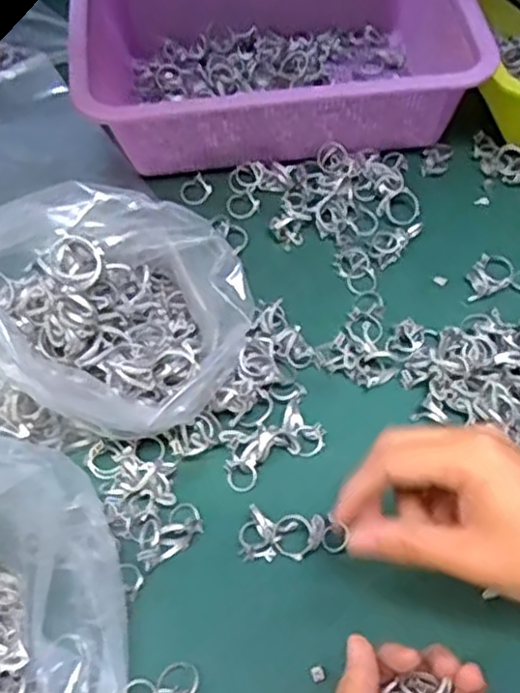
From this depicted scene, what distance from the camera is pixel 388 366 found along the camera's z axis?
462 mm

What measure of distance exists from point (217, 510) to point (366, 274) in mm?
203

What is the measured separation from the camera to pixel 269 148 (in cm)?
58.5

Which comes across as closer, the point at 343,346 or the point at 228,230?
the point at 343,346

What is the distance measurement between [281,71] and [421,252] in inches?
9.24

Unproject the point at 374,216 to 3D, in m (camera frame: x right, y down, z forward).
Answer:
(0.086, -0.096, 0.549)

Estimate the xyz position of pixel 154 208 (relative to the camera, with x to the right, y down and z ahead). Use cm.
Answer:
(-5.9, -7.7, 42.3)

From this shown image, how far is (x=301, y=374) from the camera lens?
0.467 meters

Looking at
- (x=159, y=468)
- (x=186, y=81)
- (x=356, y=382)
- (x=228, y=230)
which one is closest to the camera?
(x=159, y=468)

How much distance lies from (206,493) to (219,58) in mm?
412

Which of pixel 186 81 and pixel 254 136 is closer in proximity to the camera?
pixel 254 136

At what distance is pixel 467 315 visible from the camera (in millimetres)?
486

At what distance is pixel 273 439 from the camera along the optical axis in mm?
419

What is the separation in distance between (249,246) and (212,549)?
23.5 cm

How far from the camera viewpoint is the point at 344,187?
0.561 m

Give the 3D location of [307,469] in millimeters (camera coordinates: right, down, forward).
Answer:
(28, 73, 426)

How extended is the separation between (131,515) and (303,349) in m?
0.154

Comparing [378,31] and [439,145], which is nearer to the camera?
[439,145]

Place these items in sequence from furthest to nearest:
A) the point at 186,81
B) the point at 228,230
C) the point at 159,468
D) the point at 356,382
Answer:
the point at 186,81 > the point at 228,230 > the point at 356,382 > the point at 159,468

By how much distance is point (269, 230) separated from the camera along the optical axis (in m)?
0.544

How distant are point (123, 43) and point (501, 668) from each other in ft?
1.880

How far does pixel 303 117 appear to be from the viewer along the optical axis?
0.580 metres

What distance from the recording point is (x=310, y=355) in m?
0.471
